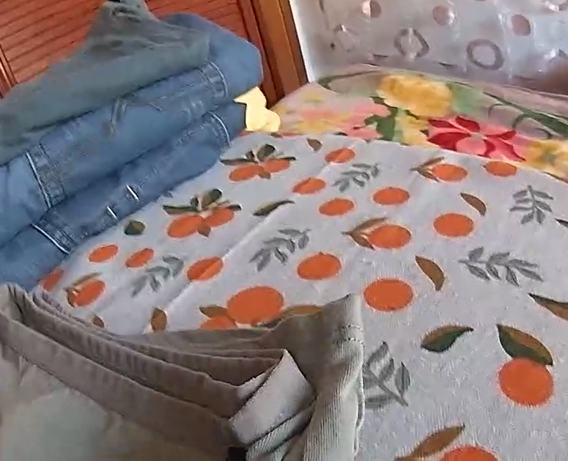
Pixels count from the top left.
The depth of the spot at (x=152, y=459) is 12.8 cm.
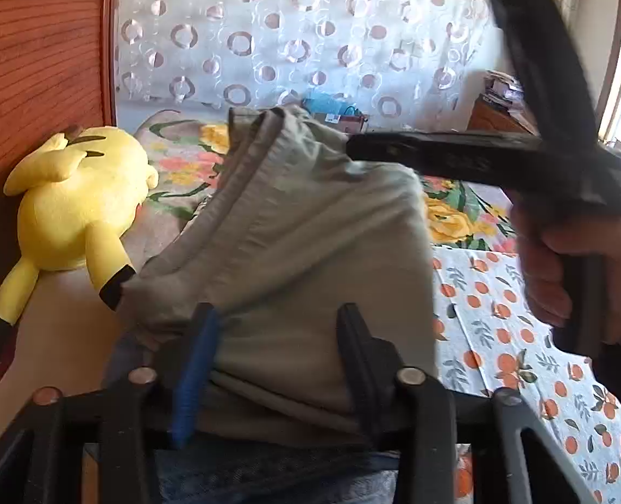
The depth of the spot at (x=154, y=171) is 73.8 cm.
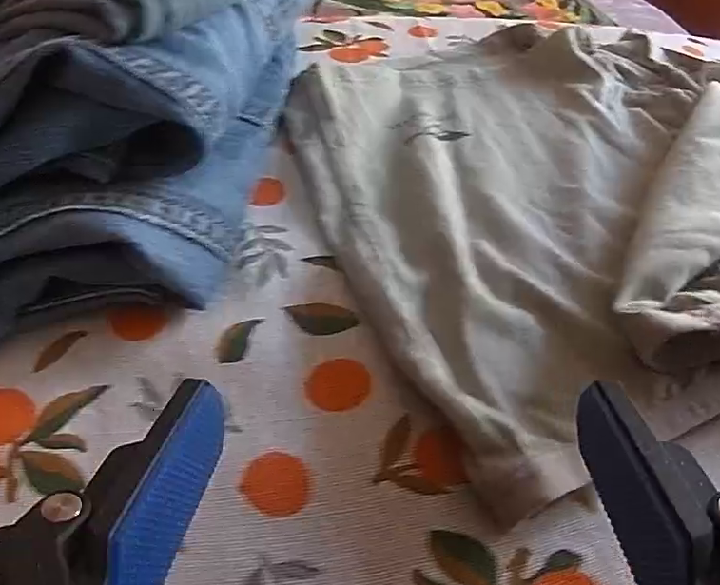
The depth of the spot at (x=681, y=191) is 22.4 cm.
